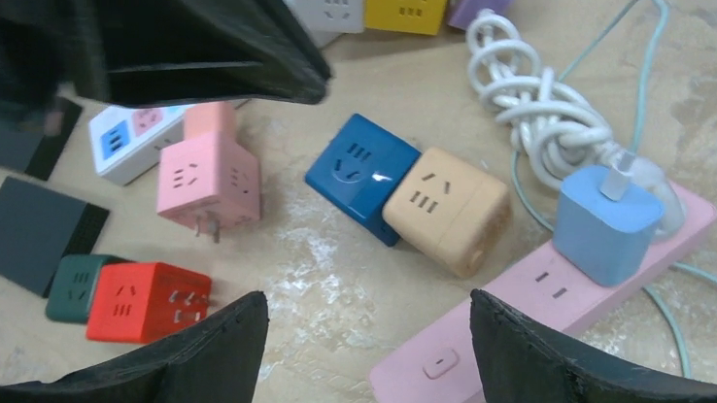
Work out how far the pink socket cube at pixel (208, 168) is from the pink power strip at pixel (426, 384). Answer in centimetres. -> 22.2cm
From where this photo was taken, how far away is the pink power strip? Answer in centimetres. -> 21.4cm
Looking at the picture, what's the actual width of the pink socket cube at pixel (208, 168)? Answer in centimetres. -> 7.8cm
